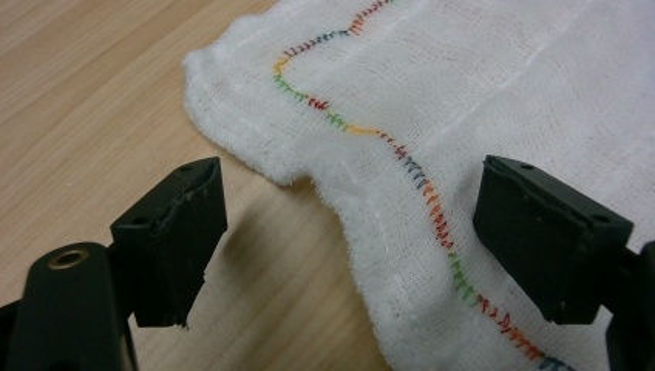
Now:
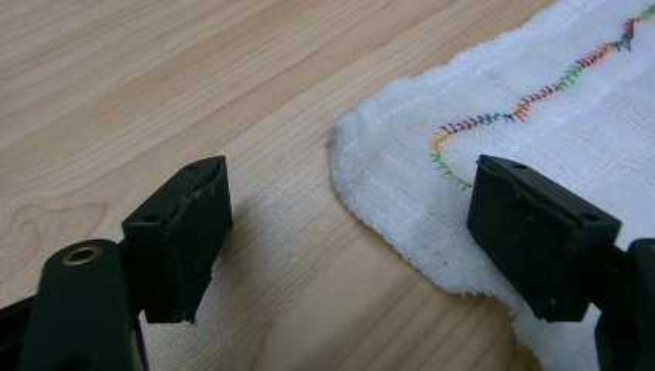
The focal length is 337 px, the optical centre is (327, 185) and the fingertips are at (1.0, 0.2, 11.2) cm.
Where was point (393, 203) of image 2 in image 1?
[236, 121]
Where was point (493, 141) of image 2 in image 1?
[328, 55]
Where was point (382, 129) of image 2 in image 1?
[229, 61]
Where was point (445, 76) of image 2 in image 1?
[289, 8]
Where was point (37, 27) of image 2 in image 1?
out of view
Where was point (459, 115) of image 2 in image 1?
[300, 38]
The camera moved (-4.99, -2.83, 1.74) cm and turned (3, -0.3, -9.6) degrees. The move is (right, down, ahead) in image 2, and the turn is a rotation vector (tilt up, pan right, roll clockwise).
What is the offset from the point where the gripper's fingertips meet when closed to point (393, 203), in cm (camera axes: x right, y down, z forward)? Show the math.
In image 1: (236, 121)
Lens distortion: small
With the camera's turn undone = (236, 121) rotated by (-3, 0.3, 9.6) degrees = (249, 125)
Parallax in x = 249 − 393 = -144 px
Pixels from centre = 249 − 327 = -78 px
Depth = (focal length × move right − pixels from centre × move ahead) / parallax = (337 × (-4.99) − (-78) × 1.74) / (-144) = (-1681.63 − (-135.72)) / (-144) = -1545.91 / (-144) = 10.7 cm
Right of the camera = (x − centre x) × depth / focal length = (393 − 327) × 10.7 / 337 = 2.1 cm
Down from the camera = (y − centre y) × depth / focal length = (203 − 185) × 10.7 / 337 = 0.6 cm
From the fingertips = (right, down, depth) − fingertips = (2.1, 0.6, 10.7) − (1.0, 0.2, 11.2) = (1.1, 0.4, -0.5) cm
Between the fingers? yes
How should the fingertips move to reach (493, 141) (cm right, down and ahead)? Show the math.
In image 1: (328, 55)
Lens distortion: small
With the camera's turn undone = (328, 55) rotated by (-3, 0.3, 9.6) degrees = (350, 77)
Parallax in x = 350 − 493 = -143 px
Pixels from centre = 350 − 327 = 23 px
Depth = (focal length × move right − pixels from centre × move ahead) / parallax = (337 × (-4.99) − 23 × 1.74) / (-143) = (-1681.63 − 40.02) / (-143) = -1721.65 / (-143) = 12.0 cm
Right of the camera = (x − centre x) × depth / focal length = (493 − 327) × 12.0 / 337 = 5.9 cm
Down from the camera = (y − centre y) × depth / focal length = (141 − 185) × 12.0 / 337 = -1.6 cm
From the fingertips = (right, down, depth) − fingertips = (5.9, -1.6, 12.0) − (1.0, 0.2, 11.2) = (4.9, -1.8, 0.8) cm
Between the fingers? maybe
